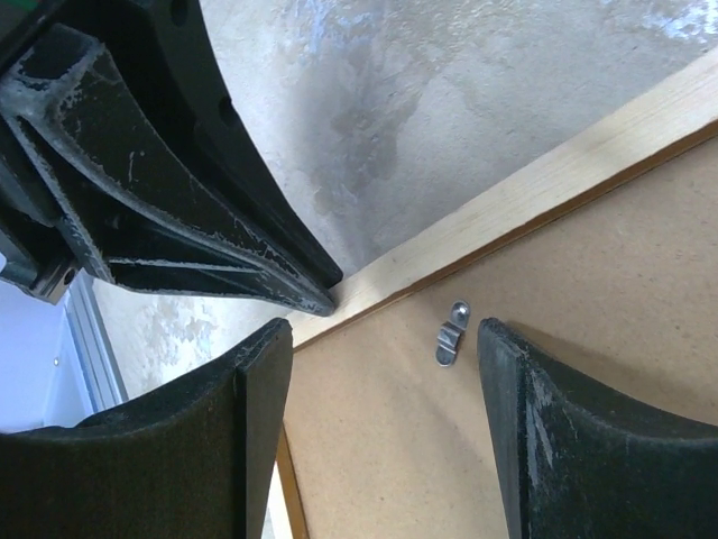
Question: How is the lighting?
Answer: Bright, with soft shadows

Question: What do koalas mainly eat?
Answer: Eucalyptus leaves

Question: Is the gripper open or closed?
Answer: The gripper is open.

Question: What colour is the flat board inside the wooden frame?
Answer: The board is light brown.

Question: Range to the spot at <666, 413>?
Answer: approx. 73 mm

Question: between the clip at pixel <451, 334> and the spot at <309, 211> which is further from camera
Answer: the spot at <309, 211>

